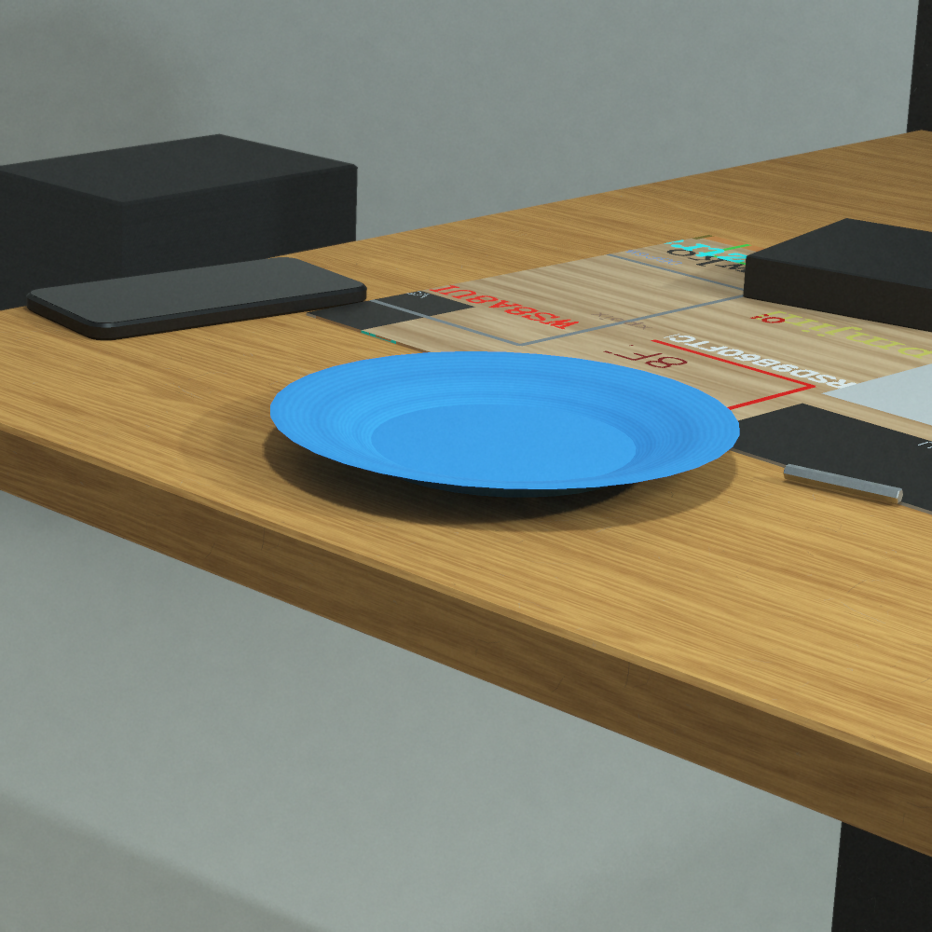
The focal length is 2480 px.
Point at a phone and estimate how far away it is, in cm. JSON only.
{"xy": [194, 297], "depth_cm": 116.2}
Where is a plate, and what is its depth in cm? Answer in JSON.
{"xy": [504, 421], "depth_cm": 100.2}
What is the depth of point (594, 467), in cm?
95.0
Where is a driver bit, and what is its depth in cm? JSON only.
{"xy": [842, 484], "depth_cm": 94.4}
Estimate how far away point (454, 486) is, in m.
0.919
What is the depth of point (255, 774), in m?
2.603
